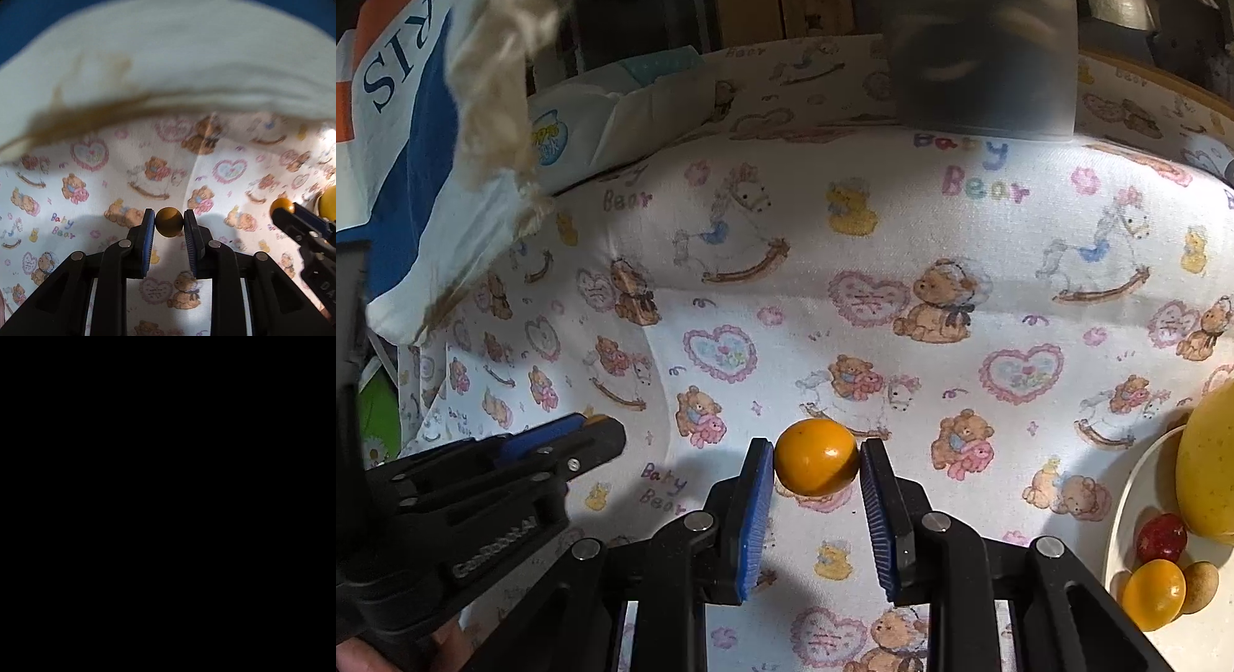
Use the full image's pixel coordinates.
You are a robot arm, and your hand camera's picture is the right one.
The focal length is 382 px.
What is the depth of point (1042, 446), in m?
0.15
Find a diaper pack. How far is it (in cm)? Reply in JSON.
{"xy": [611, 112], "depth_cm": 11.2}
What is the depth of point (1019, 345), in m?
0.13
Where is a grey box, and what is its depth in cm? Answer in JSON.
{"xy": [984, 63], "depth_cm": 9.0}
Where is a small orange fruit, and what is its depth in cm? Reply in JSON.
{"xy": [816, 456], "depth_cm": 11.4}
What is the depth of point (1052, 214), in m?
0.10
